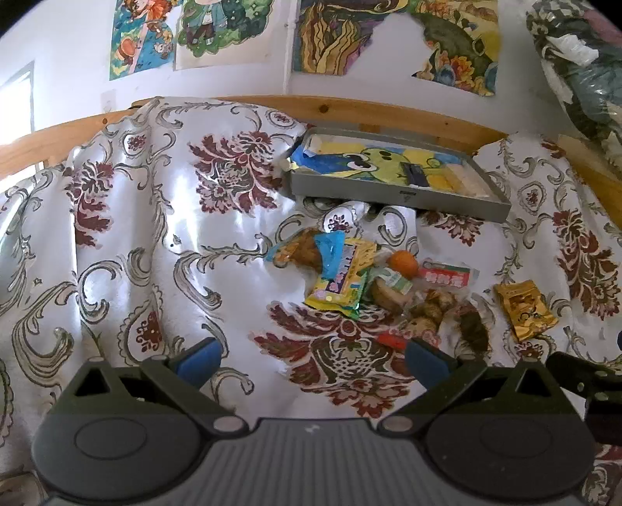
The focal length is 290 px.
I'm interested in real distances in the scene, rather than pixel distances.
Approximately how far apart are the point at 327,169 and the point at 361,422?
1.565 ft

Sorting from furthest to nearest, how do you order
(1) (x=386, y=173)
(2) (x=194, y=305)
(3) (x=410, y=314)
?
(1) (x=386, y=173)
(3) (x=410, y=314)
(2) (x=194, y=305)

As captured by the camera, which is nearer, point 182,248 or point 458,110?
point 182,248

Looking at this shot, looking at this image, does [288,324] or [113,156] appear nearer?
[288,324]

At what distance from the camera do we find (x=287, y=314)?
0.269 m

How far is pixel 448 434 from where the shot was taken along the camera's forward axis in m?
0.051

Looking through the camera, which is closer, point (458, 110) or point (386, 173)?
point (386, 173)

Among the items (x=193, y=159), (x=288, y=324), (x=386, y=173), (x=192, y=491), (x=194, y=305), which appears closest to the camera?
(x=192, y=491)

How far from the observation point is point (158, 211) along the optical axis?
28.5 cm

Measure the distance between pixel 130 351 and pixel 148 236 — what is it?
0.149 m

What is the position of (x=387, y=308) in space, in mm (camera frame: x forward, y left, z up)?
(302, -79, -41)

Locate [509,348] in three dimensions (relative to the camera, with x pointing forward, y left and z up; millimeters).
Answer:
(242, -204, -82)

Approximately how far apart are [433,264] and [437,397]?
0.293m

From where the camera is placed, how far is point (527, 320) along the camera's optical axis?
25.7 centimetres

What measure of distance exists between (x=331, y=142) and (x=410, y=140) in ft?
0.589

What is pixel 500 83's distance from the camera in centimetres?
53.2

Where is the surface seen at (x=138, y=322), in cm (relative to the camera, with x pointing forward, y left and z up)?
(22.6, 16.1, -4.8)

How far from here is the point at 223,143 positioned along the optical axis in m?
0.423

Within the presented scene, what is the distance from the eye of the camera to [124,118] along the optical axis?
38.9 centimetres

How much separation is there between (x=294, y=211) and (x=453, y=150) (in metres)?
0.416

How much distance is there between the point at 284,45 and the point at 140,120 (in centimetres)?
39.1

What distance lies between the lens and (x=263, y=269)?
1.085ft

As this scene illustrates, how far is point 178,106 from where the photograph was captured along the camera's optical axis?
16.70 inches
